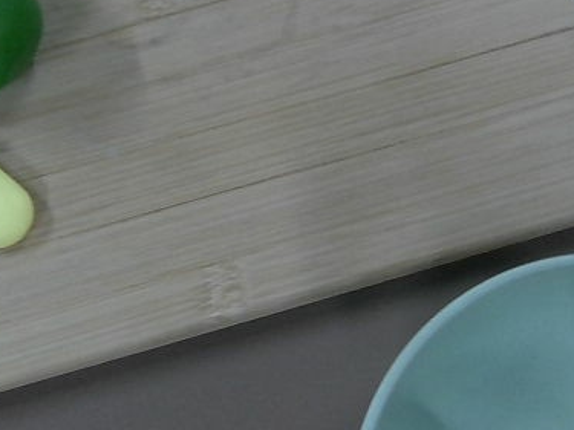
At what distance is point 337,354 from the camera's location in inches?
9.52

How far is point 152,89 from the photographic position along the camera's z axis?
246 mm

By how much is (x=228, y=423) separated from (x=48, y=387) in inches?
2.48

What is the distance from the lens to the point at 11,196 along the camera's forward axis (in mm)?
232

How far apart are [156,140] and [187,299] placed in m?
0.06

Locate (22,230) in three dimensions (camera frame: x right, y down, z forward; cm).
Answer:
(-8.6, 0.5, 23.2)

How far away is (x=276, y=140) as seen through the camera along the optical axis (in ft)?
0.79

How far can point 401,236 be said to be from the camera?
0.763ft

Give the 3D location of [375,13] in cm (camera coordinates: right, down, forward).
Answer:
(3.1, -7.0, 24.9)

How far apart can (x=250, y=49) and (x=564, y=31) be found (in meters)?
0.11

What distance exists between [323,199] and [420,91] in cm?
5.0

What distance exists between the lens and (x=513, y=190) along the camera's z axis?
0.769 ft

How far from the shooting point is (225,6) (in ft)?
0.82

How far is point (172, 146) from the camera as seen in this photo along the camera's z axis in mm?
241

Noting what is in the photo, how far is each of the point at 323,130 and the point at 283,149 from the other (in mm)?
15

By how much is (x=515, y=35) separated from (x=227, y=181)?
0.11 meters

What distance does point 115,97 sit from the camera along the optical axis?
0.25m

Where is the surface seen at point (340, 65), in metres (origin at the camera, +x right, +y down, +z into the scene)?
(0.018, -0.052, 0.245)
